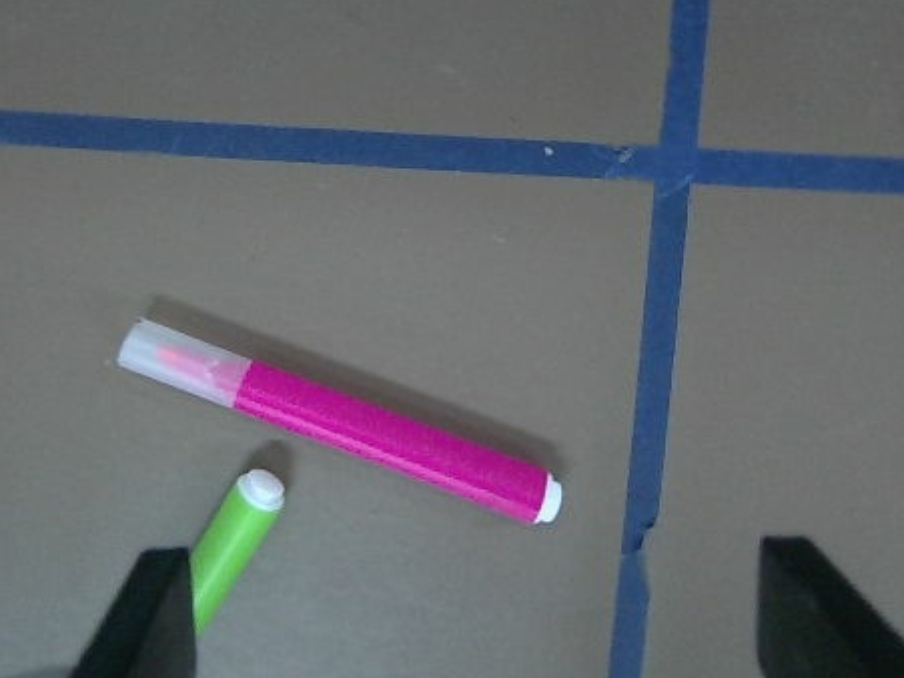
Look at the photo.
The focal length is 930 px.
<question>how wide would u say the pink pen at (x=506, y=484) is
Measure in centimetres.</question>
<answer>Approx. 1.4 cm.</answer>
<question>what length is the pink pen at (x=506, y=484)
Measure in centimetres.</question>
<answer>Approx. 12.9 cm.</answer>
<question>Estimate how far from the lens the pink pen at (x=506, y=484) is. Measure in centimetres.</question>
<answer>Approx. 25.7 cm.</answer>
